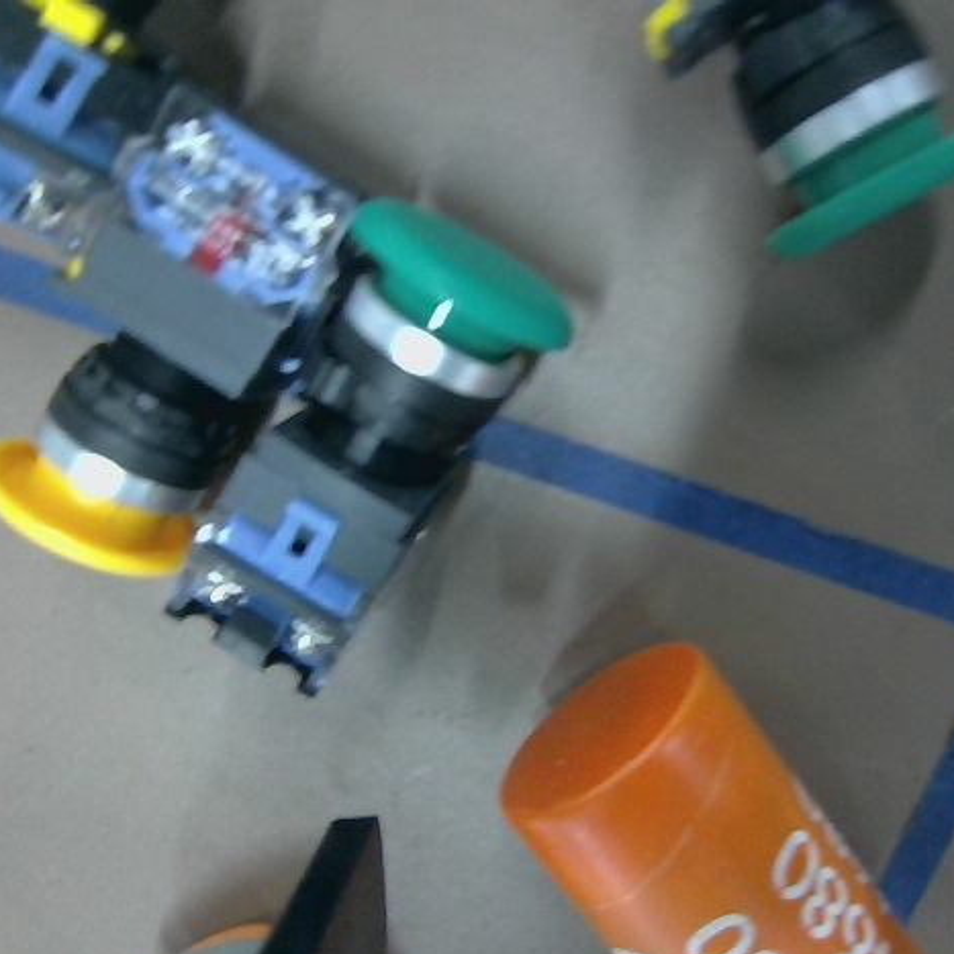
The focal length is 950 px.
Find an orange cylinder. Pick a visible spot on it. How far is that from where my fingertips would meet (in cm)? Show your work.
Where the fingertips would meet: at (663, 833), depth ≈ 16.0 cm
Orange cylinder: at (654, 797), depth ≈ 15.7 cm
Forward = object depth - fingertip depth = 15.7 - 16.0 = -0.3 cm
Right of the fingertips ≈ -0.2 cm
Down from the fingertips ≈ -0.7 cm
Distance = √(forward² + right² + down²) = √((-0.3)² + (-0.2)² + (-0.7)²) = 0.8 cm
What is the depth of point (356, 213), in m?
0.145
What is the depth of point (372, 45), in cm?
16.9
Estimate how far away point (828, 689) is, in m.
0.193
